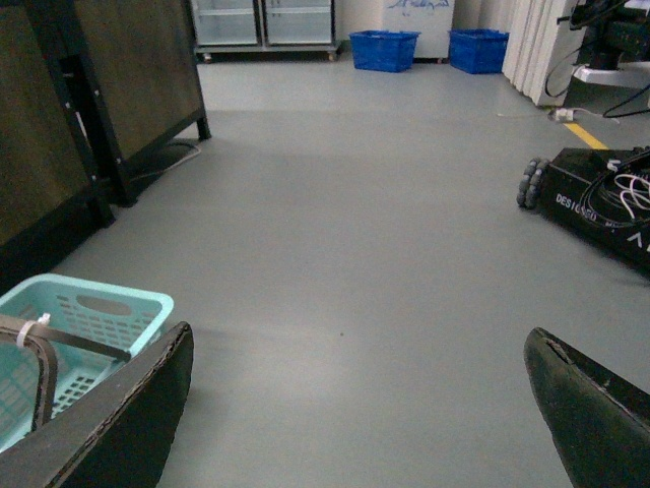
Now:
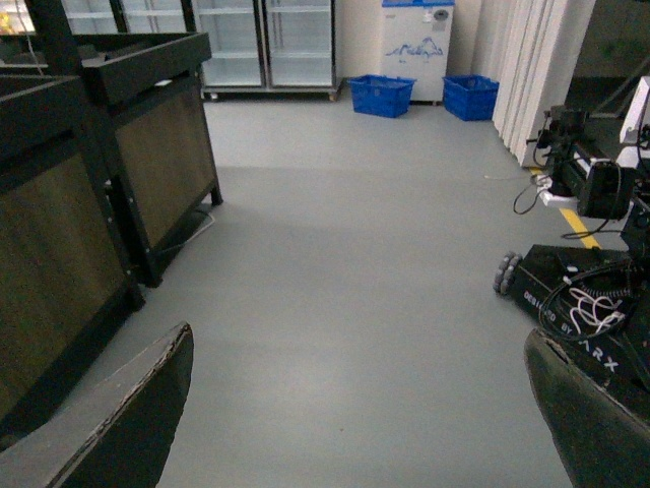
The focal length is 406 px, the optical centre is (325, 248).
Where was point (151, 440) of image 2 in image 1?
on the gripper
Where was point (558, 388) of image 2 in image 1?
on the gripper
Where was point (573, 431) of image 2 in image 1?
on the gripper
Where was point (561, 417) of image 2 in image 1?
on the gripper
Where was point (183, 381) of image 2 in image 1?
on the gripper
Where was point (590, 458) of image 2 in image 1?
on the gripper
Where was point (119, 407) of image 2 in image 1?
on the gripper
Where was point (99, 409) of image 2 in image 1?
on the gripper
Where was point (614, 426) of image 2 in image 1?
on the gripper
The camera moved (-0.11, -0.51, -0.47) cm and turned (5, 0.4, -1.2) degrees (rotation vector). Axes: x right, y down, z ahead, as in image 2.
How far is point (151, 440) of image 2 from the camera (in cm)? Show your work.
Match in image 1: it moves with the camera, so can't triangulate
Depth by eye ≈ 8.0 cm
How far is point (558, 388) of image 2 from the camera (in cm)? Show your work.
Match in image 1: it moves with the camera, so can't triangulate
Depth by eye ≈ 8.7 cm
